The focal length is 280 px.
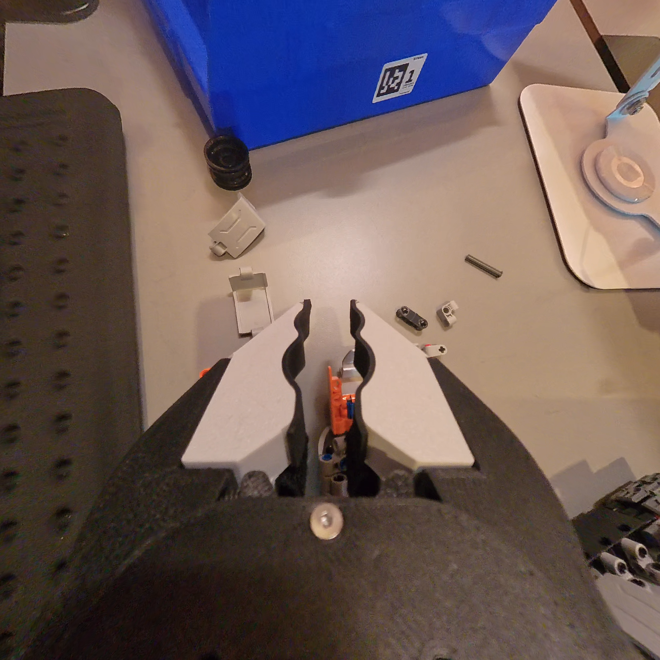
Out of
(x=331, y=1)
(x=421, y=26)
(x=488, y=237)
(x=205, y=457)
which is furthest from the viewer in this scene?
(x=488, y=237)

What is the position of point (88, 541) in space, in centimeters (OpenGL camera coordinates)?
(-4.4, -3.8, -5.0)

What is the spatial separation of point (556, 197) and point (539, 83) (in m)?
0.148

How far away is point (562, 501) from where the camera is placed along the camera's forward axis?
0.628 ft

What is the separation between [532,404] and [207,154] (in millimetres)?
298

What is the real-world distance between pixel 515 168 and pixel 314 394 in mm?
280

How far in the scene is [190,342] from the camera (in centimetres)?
18.1

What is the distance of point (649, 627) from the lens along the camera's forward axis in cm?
11.0

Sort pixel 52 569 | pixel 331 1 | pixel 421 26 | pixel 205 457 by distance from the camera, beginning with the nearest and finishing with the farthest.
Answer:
pixel 205 457
pixel 52 569
pixel 331 1
pixel 421 26

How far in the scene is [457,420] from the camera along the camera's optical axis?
0.239ft

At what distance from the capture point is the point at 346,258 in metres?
0.213

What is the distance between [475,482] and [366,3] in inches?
9.44

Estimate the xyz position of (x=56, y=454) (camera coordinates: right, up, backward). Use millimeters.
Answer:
(-137, -62, -138)

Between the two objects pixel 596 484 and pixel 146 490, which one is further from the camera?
pixel 596 484

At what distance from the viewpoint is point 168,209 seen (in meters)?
0.201

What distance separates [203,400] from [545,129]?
386 millimetres

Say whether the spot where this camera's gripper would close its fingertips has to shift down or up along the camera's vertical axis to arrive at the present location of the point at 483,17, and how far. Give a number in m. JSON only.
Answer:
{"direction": "up", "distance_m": 0.213}

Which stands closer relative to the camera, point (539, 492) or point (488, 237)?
point (539, 492)

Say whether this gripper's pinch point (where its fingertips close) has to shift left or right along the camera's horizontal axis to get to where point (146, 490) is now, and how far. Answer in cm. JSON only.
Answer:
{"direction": "left", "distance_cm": 3.8}

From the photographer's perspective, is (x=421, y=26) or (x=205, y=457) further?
(x=421, y=26)

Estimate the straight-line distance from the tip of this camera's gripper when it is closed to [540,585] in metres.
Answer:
0.127

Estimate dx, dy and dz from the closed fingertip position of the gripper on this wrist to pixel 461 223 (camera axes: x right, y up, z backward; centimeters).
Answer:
(11.2, 7.6, -8.4)

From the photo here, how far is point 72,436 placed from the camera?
141 millimetres

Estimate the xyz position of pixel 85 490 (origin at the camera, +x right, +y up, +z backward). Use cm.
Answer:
(-12.1, -7.9, -13.7)

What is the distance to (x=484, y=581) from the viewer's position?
0.043 metres

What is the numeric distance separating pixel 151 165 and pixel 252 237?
0.098m

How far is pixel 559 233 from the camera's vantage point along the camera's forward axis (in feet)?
0.803
